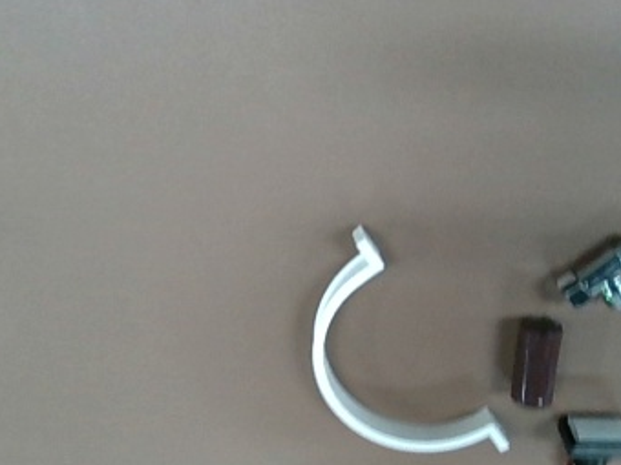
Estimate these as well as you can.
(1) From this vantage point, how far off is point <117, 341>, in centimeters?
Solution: I'd estimate 51.4 cm.
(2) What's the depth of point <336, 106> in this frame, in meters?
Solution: It's about 0.458 m away.
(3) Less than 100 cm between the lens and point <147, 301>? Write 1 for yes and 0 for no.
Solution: 1
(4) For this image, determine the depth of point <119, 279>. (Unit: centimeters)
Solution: I'd say 49.9 cm.
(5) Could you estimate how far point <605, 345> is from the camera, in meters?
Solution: Maybe 0.507 m.
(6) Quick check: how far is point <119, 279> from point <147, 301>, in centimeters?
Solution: Straight line: 2.5 cm.
